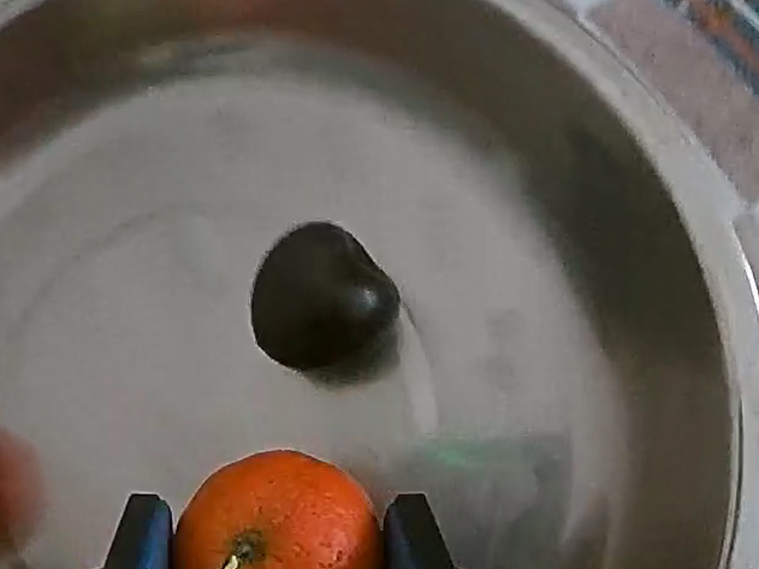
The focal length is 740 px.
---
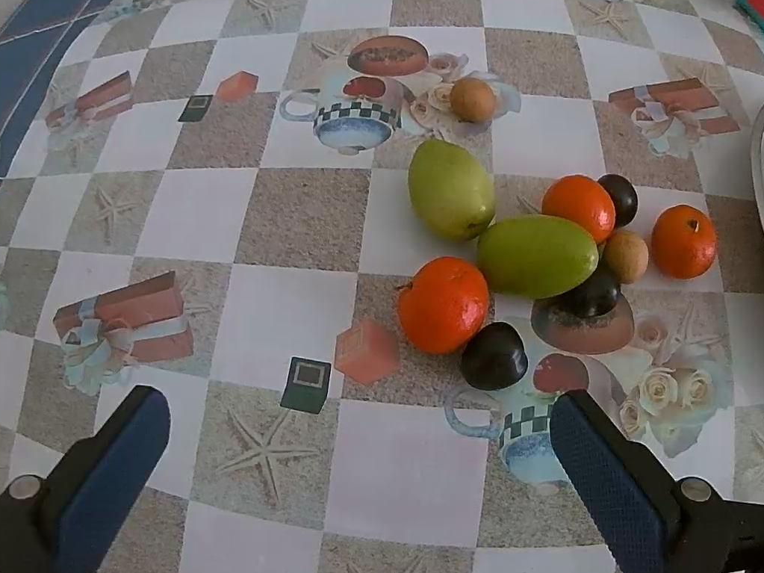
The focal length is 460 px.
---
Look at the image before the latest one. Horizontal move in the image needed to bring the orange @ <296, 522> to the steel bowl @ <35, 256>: left.
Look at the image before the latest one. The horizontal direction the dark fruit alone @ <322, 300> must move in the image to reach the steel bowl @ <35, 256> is left.
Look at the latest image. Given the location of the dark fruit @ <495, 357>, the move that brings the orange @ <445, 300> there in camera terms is 2.1cm to the right, 2.3cm down and 0.2cm back.
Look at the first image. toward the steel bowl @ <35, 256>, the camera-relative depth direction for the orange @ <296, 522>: farther
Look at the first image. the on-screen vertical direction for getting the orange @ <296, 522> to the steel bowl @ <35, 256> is up
